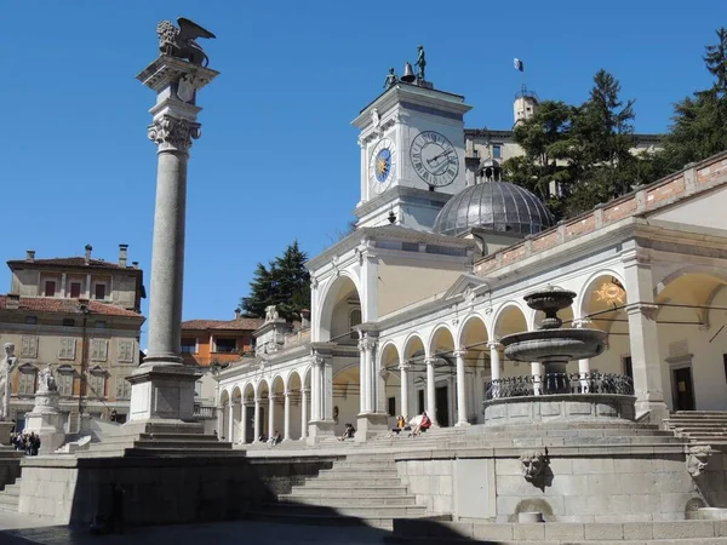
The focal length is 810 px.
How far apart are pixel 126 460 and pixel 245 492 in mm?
2547

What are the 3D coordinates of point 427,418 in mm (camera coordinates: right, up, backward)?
(2368, -5436, -30328)

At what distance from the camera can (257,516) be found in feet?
48.5

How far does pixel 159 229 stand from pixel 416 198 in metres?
32.1

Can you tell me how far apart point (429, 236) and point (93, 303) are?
35.4m

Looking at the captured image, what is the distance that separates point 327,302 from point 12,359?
1547 cm

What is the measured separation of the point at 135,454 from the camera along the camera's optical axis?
46.8 ft

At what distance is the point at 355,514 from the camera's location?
1459cm

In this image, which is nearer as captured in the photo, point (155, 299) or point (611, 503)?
point (611, 503)

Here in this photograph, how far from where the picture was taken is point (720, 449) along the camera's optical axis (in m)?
15.7

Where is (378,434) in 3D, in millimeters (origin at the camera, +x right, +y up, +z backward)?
(634, -6776, -34125)

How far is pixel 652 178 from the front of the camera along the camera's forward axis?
161 ft

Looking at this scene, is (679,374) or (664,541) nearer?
(664,541)

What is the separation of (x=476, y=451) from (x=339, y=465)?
5492 millimetres

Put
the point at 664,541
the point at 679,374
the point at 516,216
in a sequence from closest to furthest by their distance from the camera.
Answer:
the point at 664,541 < the point at 679,374 < the point at 516,216

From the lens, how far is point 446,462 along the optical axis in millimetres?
14406

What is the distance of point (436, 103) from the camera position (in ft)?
162

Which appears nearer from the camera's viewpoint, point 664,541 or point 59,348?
point 664,541

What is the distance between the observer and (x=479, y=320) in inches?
1207

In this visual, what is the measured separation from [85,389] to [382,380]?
32591 millimetres

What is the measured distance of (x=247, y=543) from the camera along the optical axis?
11156 mm

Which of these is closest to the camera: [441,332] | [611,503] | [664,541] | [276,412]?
[664,541]

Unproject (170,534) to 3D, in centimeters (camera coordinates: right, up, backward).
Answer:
(-294, -399, -1238)
